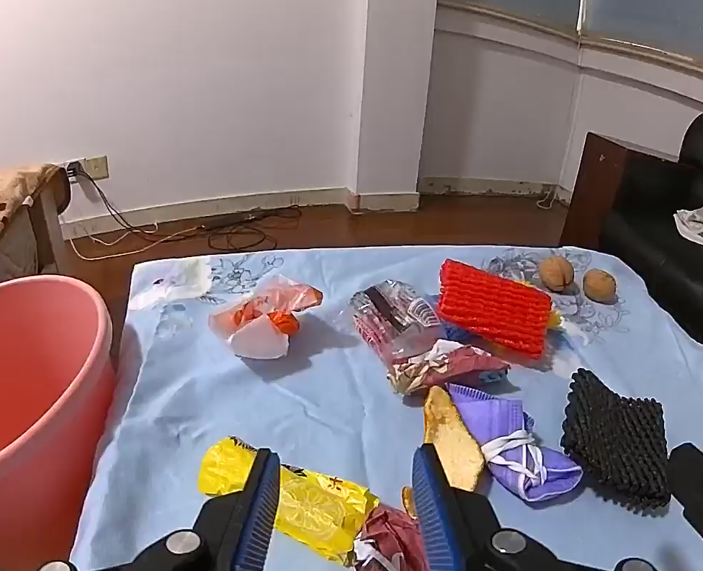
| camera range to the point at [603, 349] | 0.34 m |
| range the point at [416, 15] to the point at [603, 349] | 1.60 m |
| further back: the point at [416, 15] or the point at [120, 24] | the point at [416, 15] |
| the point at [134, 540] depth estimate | 0.17 m |
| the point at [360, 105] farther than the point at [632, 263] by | 0.53 m |
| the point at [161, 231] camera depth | 1.63 m |
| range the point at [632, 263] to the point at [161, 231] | 1.64 m |
